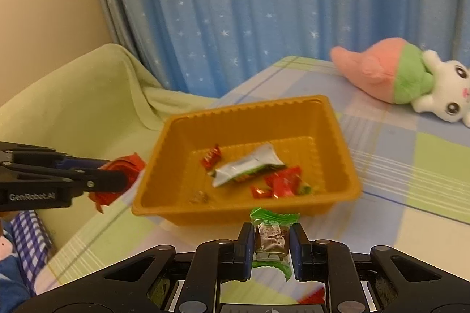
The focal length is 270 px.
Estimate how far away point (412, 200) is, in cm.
33.5
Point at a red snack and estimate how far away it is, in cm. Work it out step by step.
Pixel: (213, 155)
Endpoints: (203, 166), (220, 149)
Size in pixels = sqrt((220 - 203)^2 + (166 - 149)^2) = 24 px
Actual size: about 3.8 cm
Distance = focal length * actual size / size in pixels = 270 * 3.8 / 24 = 42.8 cm
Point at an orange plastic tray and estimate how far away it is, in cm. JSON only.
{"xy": [303, 131], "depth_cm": 45.0}
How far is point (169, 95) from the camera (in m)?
1.12
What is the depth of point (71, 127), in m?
0.94
